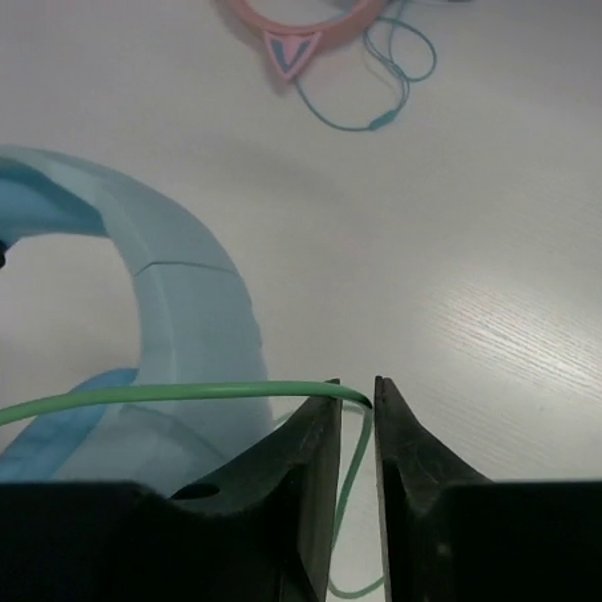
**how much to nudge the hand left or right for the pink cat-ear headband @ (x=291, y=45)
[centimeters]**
7 centimeters left.

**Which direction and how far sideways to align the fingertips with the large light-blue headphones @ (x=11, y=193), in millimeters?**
116 millimeters left.

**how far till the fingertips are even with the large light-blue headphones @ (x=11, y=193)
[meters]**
About 0.06 meters.

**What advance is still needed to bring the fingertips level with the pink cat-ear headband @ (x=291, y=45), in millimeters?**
About 388 millimeters.

